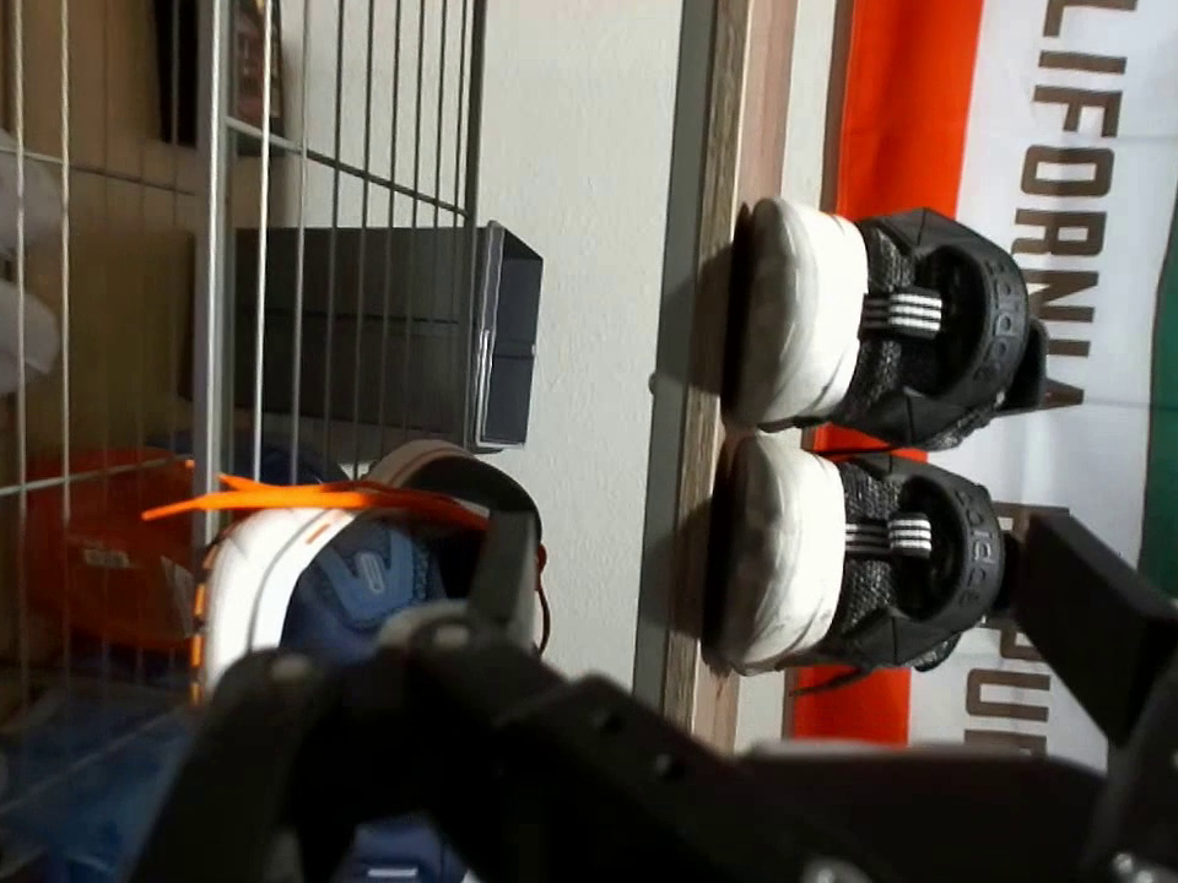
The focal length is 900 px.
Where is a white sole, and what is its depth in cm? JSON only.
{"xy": [785, 486], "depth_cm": 31.5}
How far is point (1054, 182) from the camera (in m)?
0.852
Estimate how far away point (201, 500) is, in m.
0.385
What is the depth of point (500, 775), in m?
0.098
